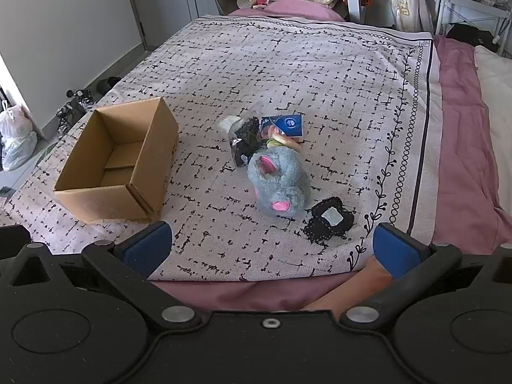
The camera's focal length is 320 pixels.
Judging by the image, how wide do you think the grey-blue soft toy is? Answer: 7.3 cm
If you measured straight from the cardboard box @ (115, 171) to the grey-blue soft toy @ (277, 175) with a ruler, what would you get? Answer: 32.2 cm
